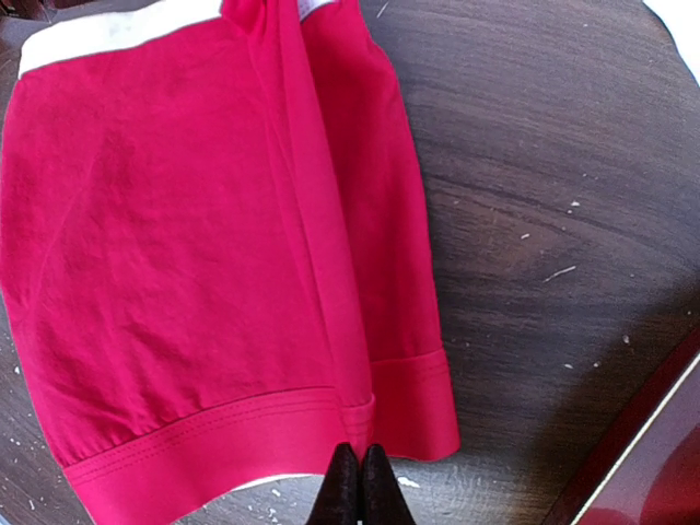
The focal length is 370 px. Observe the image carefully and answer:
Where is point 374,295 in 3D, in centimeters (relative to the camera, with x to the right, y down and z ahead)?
(0.6, 1.1, 11.4)

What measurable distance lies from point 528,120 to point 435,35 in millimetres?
52

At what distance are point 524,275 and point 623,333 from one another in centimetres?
4.9

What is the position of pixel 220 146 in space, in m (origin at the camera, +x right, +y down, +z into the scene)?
(-0.049, -0.041, 0.125)

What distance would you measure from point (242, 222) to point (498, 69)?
0.115 metres

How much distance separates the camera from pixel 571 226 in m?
0.121

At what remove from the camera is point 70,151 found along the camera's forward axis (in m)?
0.129

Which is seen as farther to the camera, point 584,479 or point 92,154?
point 92,154

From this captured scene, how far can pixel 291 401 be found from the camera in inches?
4.44

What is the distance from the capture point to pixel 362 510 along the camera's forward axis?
69 millimetres

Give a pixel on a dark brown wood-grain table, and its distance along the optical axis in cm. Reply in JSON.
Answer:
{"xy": [547, 164], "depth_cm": 12.3}

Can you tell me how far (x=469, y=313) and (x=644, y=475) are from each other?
109 mm

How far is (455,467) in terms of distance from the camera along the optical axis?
0.119 metres

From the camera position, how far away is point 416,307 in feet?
0.372

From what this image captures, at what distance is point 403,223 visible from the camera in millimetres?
115

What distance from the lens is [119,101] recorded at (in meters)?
0.129
